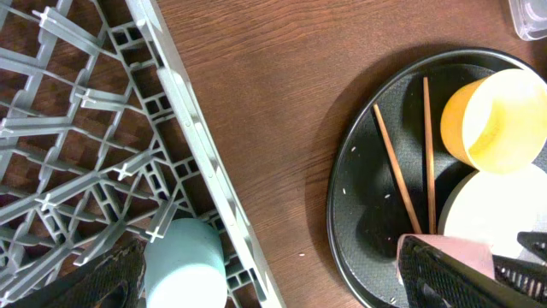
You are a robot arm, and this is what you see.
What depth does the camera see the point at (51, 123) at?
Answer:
229 millimetres
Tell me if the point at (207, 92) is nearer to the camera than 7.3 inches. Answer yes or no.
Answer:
No
